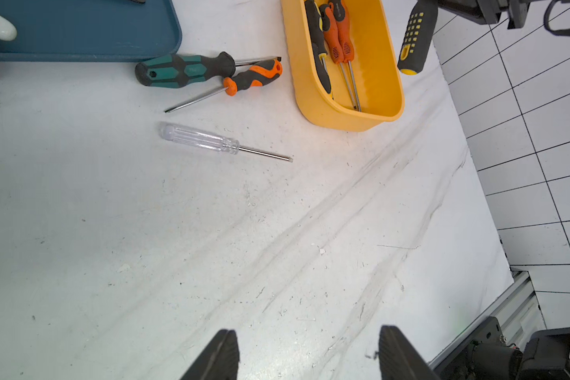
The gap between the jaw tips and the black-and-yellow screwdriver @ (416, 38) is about 25.3 cm.
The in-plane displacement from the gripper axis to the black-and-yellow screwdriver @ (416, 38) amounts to 10.5 cm to the right and 9.2 cm up.
